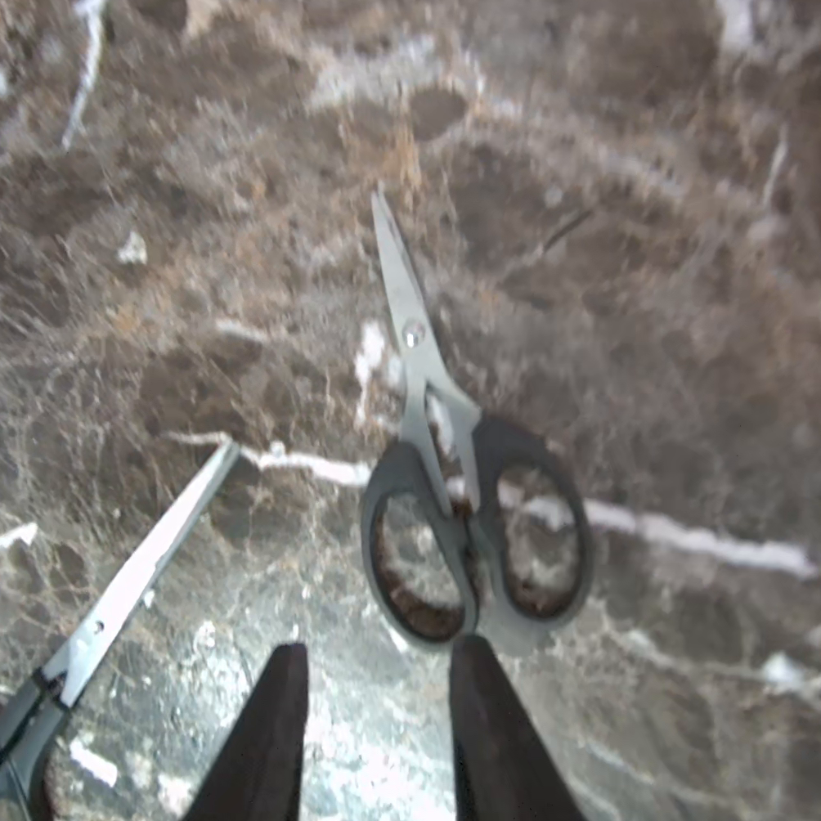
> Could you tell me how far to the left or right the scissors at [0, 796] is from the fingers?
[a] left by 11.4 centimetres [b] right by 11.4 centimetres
[a] left by 11.4 centimetres
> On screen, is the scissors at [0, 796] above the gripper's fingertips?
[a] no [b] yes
[a] no
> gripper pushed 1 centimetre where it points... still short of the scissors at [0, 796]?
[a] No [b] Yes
[b] Yes
